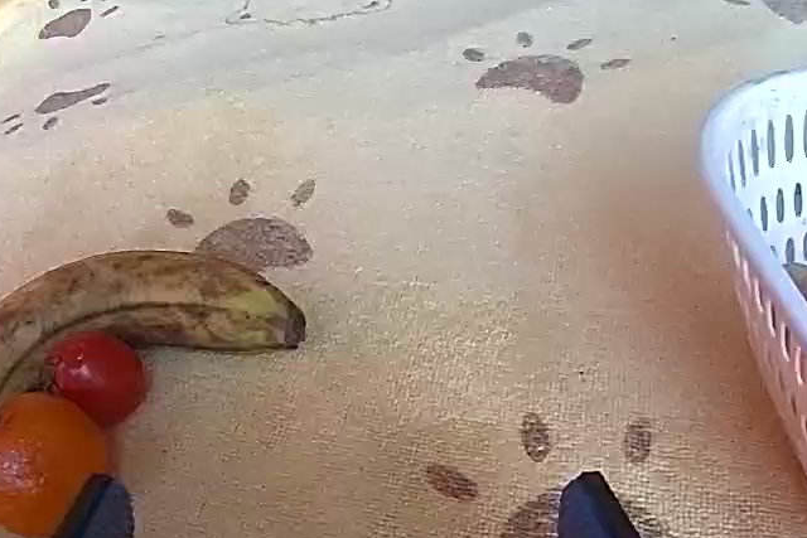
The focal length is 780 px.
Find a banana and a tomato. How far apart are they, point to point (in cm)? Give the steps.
Banana: pixel (146, 297), depth ~ 23.0 cm
Tomato: pixel (97, 371), depth ~ 21.6 cm
Difference in the image plane ~ 2.4 cm
Depth difference = 23.0 - 21.6 = 1.4 cm
Total distance = sqrt(difference in the image plane**2 + depth difference**2) = sqrt(2.4**2 + 1.4**2) = 2.8 cm
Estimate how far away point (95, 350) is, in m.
0.219
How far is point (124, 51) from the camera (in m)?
0.437
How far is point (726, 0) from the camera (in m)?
0.343
